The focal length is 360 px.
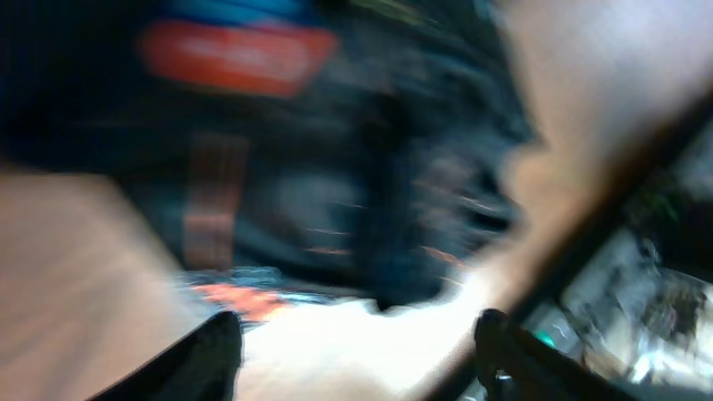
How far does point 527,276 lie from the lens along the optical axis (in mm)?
262

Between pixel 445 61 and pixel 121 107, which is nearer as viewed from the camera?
pixel 121 107

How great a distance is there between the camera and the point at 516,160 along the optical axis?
23.1 centimetres

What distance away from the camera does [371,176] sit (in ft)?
0.58

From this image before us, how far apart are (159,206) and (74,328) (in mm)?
69

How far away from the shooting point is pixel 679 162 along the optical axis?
26.0 centimetres

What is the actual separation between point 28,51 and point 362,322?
194 mm

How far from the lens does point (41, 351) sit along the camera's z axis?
0.15 metres

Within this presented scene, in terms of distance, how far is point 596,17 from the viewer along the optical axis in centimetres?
22.8

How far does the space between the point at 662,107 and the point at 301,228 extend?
0.29 m

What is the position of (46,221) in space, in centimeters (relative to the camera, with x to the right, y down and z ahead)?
(-12.6, 0.8, 14.4)

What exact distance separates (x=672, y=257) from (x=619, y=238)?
1.36 inches

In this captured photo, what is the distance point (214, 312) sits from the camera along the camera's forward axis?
0.18 m

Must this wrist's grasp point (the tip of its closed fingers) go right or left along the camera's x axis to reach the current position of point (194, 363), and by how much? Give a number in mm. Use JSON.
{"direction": "left", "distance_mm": 31}

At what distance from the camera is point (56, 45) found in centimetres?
12.8

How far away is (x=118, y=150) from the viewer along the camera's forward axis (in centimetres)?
14.0

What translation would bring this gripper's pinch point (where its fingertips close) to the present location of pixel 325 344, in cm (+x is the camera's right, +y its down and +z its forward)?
(-1.9, 5.0, 11.5)

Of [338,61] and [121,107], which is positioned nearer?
[121,107]

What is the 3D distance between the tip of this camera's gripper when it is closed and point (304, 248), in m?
0.08

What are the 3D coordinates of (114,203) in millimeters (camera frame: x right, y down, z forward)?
(-104, 1, 152)

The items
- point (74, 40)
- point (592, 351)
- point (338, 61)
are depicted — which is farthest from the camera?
point (592, 351)

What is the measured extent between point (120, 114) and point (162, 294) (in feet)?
0.27

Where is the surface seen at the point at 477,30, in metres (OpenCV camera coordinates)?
(0.061, -0.088, 0.185)

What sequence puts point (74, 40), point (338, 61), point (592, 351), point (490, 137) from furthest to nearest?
point (592, 351) > point (490, 137) > point (338, 61) > point (74, 40)

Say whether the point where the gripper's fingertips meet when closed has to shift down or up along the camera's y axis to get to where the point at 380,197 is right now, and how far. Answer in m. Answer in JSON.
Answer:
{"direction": "up", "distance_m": 0.035}

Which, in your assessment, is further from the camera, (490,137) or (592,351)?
(592,351)

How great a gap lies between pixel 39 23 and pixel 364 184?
136 mm
